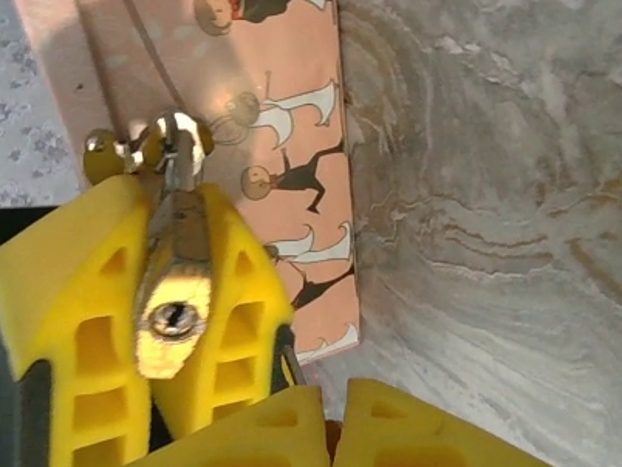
Input: Tell me if the spot at pixel (175, 266) is nearer to the camera than 8 cm. Answer yes or no.
Output: No.
Input: Say whether the point at (246, 398) sits closer to the lens than the padlock at pixel (175, 311) does. Answer yes or no.
Output: No.
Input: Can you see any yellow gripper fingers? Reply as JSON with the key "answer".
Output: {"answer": "yes"}
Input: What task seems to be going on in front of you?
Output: A small lock seems to be being handled at the metal zip pulls of a pink patterned case.
Input: Which of the two, the point at (44, 293) or the point at (330, 119), is further from the camera?
Output: point at (330, 119)
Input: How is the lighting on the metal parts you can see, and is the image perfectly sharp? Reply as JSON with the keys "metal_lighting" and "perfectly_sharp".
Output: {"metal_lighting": "bright with shiny highlights", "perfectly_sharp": false}
Input: is the point at (308, 268) closer than 10 cm to the camera
Answer yes or no.
Output: No.
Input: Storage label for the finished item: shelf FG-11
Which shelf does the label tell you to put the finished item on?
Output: The finished item should go on shelf FG-11.
